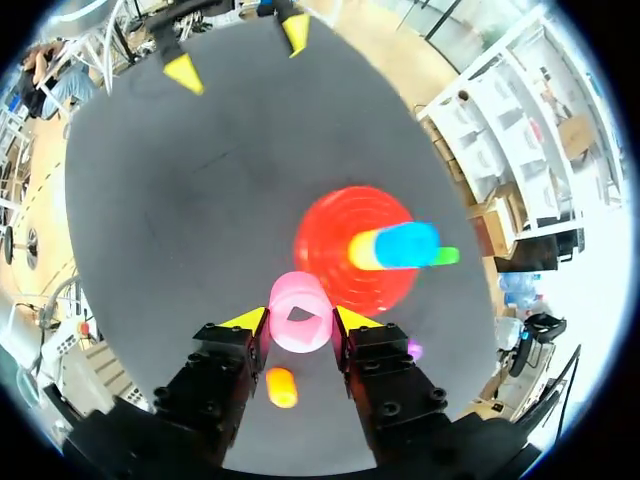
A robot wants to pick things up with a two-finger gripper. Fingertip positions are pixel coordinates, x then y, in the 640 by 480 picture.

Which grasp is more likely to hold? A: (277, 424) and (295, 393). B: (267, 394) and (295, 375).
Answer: B

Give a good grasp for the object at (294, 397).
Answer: [[259, 386], [302, 382]]

